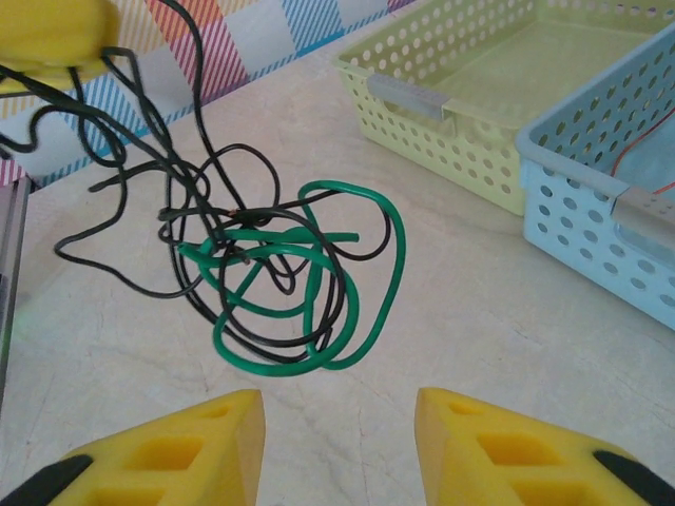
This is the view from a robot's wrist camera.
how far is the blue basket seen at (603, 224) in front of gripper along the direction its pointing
125 mm

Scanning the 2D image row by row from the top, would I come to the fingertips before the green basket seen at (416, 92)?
no

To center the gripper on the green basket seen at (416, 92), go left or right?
right

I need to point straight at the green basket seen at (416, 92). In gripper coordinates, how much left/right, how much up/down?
right 55 mm and up 47 mm

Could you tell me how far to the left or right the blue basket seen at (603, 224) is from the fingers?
right 134 mm

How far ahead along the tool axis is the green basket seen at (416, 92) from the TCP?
238 mm

